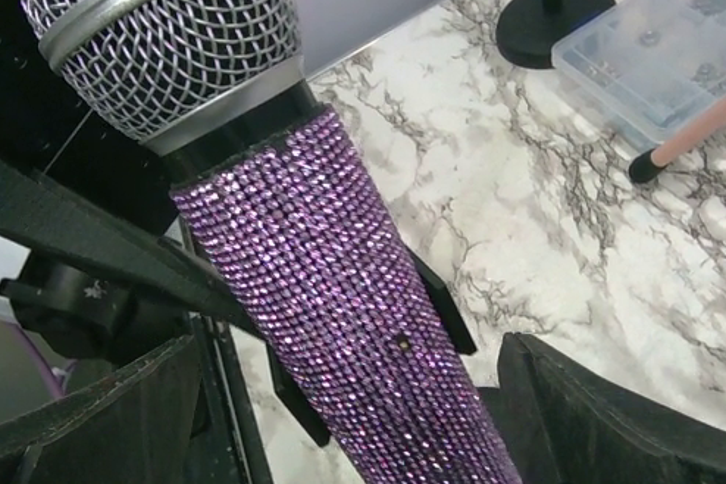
Do you know how far the fingertips are from the purple glitter microphone near (162, 15) (cm)?
=> 8.7 cm.
